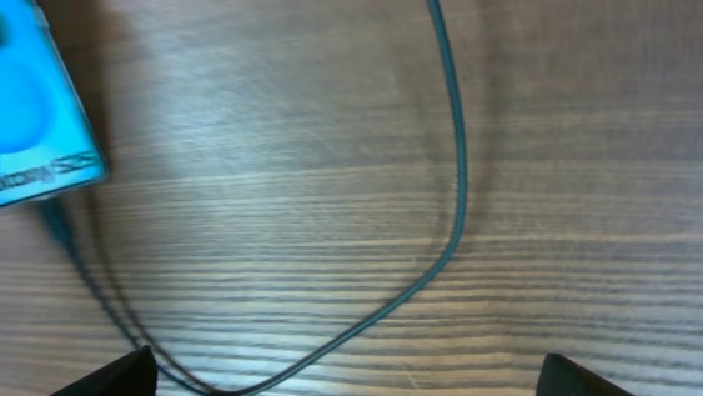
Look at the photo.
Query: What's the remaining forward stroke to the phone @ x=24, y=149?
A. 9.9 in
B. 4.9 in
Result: B
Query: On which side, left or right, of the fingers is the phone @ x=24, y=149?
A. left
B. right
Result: A
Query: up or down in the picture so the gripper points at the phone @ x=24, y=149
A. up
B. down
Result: A
